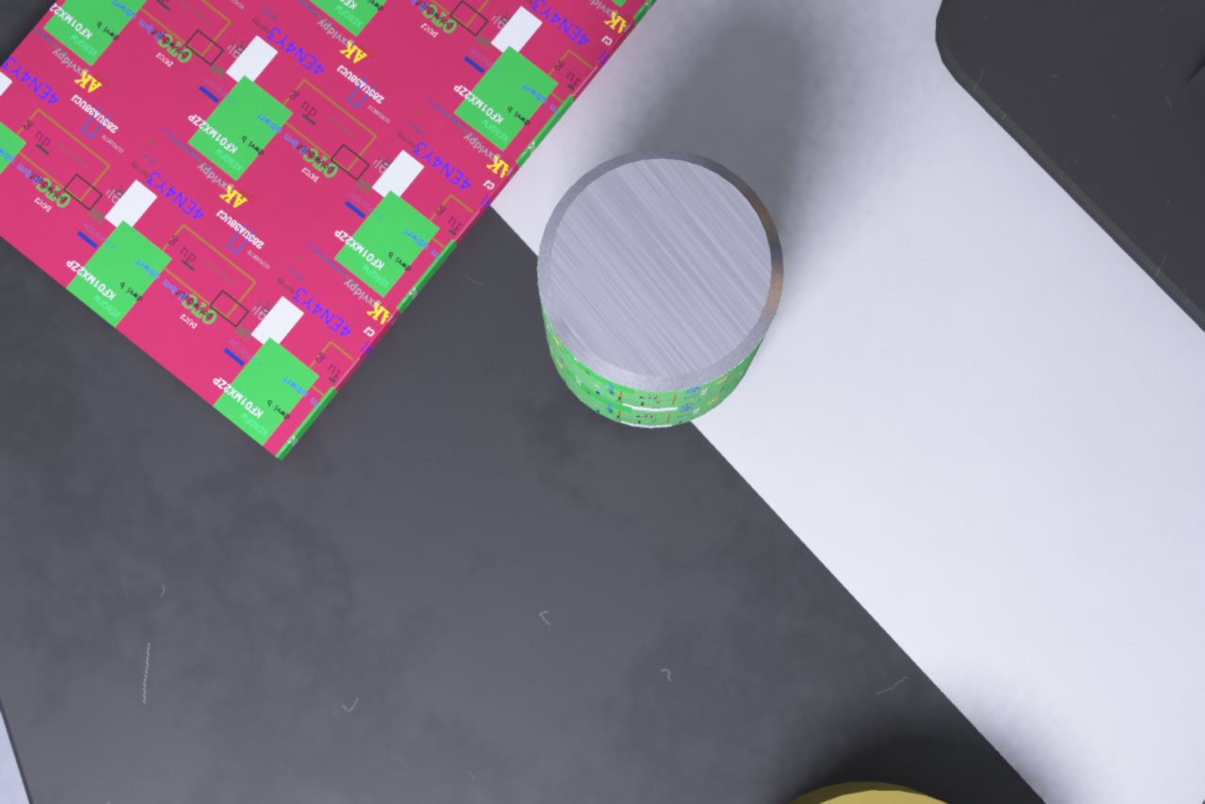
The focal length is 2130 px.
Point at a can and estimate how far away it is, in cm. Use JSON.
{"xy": [658, 285], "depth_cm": 63.4}
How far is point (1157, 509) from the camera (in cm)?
73.6
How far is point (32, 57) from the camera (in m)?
0.743
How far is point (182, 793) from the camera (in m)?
0.726
